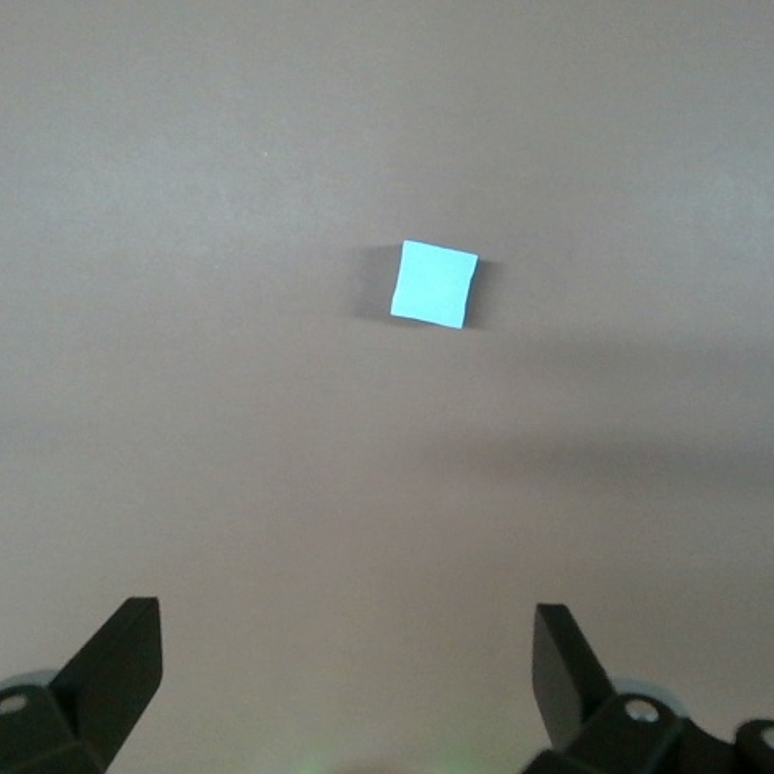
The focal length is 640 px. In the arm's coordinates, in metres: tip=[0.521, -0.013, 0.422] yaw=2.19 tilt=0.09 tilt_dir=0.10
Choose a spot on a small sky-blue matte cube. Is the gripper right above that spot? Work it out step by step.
Small sky-blue matte cube: pixel (432, 290)
Spot straight below the gripper: (398, 388)
Offset right in the image ≈ 0.030 m
Offset up in the image ≈ 0.088 m
Image right, in the arm's axes = (cos(yaw), sin(yaw)) = (cos(2.19), sin(2.19)) = (-0.580, 0.814)
Image up, in the arm's axes = (-sin(yaw), cos(yaw)) = (-0.814, -0.580)
Move = offset right × image right + offset up × image up = 0.030 × (-0.580, 0.814) + 0.088 × (-0.814, -0.580) = (-0.089, -0.027) m
Goal = tip + move = (0.521, -0.013) + (-0.089, -0.027) = (0.432, -0.040) m
Distance to move = √((-0.089)² + (-0.027)²) = 0.093 m
Lined up (within 0.02 m)? 0.093 ≥ 0.02, so no
